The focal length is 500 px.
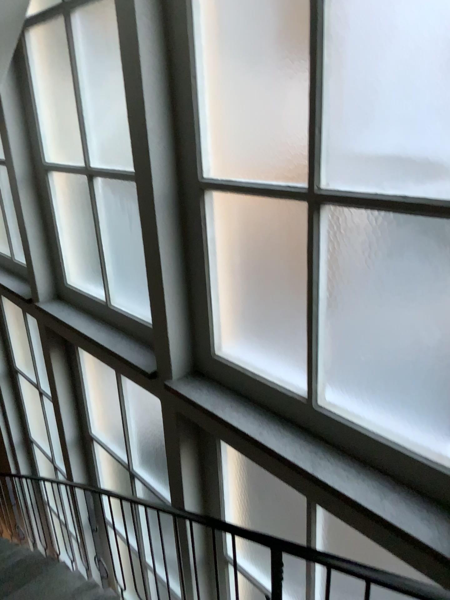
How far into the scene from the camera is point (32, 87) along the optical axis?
10.8ft

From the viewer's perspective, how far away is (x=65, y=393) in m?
3.97

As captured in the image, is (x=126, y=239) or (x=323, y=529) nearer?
(x=323, y=529)

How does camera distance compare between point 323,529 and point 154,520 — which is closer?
point 323,529

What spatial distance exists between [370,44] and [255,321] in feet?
3.80

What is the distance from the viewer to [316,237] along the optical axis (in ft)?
5.81

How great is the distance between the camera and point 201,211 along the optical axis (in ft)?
7.28

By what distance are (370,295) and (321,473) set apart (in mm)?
691

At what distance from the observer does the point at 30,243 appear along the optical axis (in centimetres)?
366

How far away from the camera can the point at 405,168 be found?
4.79 ft

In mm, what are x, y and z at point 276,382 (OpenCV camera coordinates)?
(230, 388, 2182)

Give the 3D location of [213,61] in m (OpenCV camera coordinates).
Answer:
(-0.04, -0.92, 1.97)

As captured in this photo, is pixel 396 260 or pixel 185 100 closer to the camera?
pixel 396 260

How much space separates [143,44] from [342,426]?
172 cm

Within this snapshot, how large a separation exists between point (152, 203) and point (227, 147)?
43 centimetres

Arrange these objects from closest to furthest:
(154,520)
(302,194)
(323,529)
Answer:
(302,194), (323,529), (154,520)

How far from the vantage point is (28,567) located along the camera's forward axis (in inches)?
177

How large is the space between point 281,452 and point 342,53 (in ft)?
4.67

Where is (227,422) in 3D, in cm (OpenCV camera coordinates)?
(1, 55, 214)

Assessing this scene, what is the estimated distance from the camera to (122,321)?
3.12 meters

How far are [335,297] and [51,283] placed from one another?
2.59 metres

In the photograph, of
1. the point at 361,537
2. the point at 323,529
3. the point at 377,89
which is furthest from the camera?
the point at 323,529

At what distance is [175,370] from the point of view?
2469mm
